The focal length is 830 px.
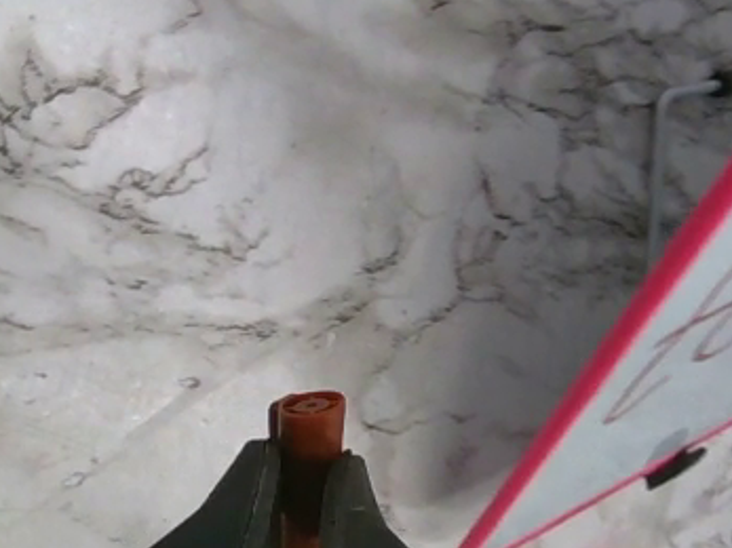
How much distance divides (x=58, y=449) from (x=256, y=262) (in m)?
0.080

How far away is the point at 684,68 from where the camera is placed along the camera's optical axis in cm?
35.5

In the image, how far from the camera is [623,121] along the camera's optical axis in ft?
1.112

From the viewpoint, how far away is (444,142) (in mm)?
288

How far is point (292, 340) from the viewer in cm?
26.8

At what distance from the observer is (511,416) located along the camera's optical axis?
33.9 cm

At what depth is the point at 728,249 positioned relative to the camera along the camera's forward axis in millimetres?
198

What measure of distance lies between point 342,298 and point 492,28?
0.341 feet

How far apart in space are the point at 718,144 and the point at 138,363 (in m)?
0.278

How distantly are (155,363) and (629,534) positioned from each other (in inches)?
11.13

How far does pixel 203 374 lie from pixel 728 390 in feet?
0.692

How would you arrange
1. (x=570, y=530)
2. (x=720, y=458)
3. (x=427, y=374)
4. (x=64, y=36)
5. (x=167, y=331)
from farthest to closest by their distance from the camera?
1. (x=720, y=458)
2. (x=570, y=530)
3. (x=427, y=374)
4. (x=167, y=331)
5. (x=64, y=36)

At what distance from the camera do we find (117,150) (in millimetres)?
223

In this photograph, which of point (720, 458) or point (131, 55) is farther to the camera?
point (720, 458)

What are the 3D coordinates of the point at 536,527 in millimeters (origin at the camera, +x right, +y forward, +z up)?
(65, 310, -97)

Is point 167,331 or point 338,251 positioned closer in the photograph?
point 167,331

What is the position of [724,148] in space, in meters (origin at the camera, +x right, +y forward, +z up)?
(0.160, 0.384, 0.055)

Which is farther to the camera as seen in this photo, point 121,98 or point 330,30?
point 330,30

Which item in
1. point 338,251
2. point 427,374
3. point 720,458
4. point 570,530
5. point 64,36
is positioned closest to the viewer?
point 64,36

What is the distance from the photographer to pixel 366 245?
0.277m

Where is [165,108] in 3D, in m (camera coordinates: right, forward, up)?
(-0.055, 0.228, 0.044)

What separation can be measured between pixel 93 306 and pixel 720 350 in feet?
0.638

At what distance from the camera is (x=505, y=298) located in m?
0.322
